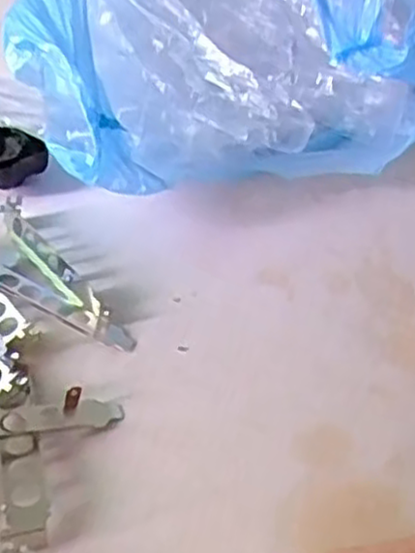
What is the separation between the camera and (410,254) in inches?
19.65

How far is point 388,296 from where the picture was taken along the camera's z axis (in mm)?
465

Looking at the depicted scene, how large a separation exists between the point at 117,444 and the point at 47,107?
240 millimetres

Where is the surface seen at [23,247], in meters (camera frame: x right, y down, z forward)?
(-0.119, -0.019, 0.484)

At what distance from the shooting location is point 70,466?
1.159ft

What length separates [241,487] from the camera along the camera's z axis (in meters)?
0.348

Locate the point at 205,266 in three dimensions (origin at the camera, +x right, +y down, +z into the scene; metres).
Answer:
(-0.001, -0.007, 0.477)

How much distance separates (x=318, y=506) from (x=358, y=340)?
4.48 inches

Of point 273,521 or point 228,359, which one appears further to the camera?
point 228,359

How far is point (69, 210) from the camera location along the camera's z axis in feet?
1.664

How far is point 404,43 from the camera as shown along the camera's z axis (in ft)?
1.644

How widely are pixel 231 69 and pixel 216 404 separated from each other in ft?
0.804

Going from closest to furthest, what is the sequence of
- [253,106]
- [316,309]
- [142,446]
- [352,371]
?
1. [142,446]
2. [352,371]
3. [316,309]
4. [253,106]

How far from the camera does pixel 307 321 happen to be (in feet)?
1.450

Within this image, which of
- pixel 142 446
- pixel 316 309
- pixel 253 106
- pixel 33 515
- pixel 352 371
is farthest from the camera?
pixel 253 106

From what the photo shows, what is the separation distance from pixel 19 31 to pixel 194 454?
0.941ft

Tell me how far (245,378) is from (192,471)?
0.069 meters

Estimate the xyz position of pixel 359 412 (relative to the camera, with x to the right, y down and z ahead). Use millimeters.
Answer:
(81, 73, 390)

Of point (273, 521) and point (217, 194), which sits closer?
point (273, 521)

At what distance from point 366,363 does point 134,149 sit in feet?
0.678

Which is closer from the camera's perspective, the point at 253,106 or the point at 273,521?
the point at 273,521

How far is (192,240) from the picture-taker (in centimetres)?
49.2

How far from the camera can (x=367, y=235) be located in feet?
1.667
